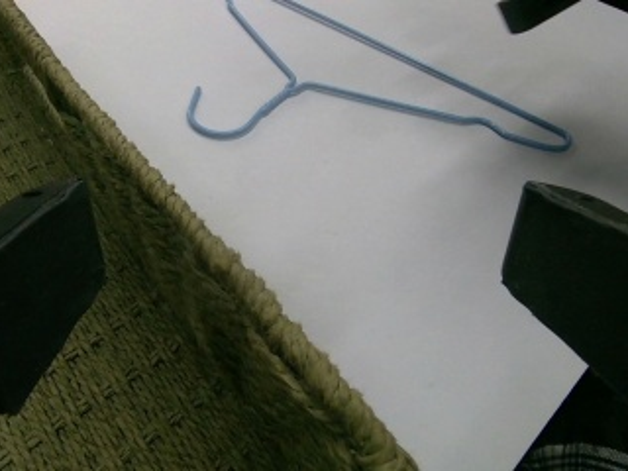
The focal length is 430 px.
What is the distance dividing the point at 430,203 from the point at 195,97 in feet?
0.612

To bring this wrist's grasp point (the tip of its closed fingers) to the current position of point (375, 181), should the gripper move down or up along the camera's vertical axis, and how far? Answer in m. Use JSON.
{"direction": "up", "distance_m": 0.032}

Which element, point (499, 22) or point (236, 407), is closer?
point (236, 407)

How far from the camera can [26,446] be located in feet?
0.529

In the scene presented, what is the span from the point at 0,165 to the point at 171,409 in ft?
0.612

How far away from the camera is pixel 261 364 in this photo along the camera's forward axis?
98 mm

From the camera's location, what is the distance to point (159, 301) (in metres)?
0.207

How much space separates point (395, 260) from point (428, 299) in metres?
0.029

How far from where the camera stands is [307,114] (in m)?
0.325

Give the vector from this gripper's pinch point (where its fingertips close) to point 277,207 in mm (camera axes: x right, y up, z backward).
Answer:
(-19, 13, -157)

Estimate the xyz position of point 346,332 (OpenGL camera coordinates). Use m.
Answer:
(0.016, -0.050, -0.222)

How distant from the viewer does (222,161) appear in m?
0.280

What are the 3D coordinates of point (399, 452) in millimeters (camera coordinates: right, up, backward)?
(15, -38, -75)

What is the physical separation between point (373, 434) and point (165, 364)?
14.3 centimetres

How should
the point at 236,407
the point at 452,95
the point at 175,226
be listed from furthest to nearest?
the point at 452,95 → the point at 236,407 → the point at 175,226

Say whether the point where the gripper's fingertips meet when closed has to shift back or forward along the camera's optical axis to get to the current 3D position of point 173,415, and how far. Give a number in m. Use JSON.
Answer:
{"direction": "forward", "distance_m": 0.072}

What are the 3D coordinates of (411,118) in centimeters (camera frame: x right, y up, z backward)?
(7.5, 9.2, -34.2)

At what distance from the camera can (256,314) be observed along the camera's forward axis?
8.7 centimetres

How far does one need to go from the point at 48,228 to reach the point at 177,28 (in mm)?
360

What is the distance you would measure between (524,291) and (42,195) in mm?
96

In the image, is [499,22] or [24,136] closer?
[24,136]

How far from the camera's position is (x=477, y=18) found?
46.7 centimetres

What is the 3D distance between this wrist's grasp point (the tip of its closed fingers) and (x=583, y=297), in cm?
6.1

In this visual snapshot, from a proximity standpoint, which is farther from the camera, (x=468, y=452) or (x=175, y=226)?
(x=468, y=452)

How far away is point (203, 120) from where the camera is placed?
30.2 cm

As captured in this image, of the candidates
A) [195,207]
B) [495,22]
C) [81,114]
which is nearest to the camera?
[81,114]

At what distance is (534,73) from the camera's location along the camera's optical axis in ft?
1.359
